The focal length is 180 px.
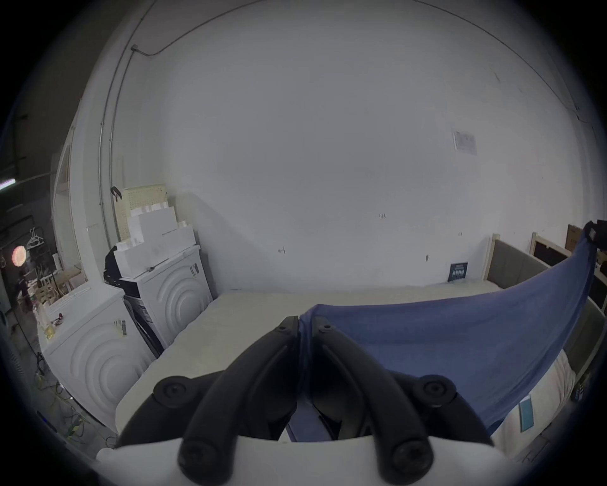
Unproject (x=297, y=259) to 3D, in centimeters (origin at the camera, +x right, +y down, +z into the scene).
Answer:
(-4.4, 10.4, 117.3)

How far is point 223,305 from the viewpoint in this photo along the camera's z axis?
1.006 metres

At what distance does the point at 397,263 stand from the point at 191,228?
1.443 metres

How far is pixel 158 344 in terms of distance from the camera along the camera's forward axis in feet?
2.340

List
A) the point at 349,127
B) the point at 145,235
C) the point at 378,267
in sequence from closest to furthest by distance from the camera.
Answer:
the point at 145,235 → the point at 349,127 → the point at 378,267

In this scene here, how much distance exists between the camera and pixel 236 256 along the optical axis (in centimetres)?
124.9

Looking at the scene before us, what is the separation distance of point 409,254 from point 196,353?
4.318ft

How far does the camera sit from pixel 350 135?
0.902 metres

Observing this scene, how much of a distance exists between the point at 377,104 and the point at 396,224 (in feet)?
2.466

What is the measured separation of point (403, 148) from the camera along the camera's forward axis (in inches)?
34.00

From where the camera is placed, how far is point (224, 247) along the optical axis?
1244 millimetres

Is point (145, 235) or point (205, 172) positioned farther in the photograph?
point (205, 172)

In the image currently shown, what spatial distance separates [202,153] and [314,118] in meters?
0.823

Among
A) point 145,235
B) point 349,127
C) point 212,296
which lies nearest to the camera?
point 145,235

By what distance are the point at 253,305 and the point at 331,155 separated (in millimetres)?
993

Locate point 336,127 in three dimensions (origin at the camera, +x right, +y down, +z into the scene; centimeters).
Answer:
(19.3, -68.1, 90.1)

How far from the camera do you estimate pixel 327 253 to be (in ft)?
3.700

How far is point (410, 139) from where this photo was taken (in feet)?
2.737

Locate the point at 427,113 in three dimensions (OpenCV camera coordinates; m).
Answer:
(0.774, -0.816, 0.750)

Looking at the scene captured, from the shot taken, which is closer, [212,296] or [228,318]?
[228,318]

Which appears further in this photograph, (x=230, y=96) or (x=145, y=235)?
(x=230, y=96)

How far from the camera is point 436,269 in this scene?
102.9 centimetres

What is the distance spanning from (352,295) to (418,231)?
1.932ft
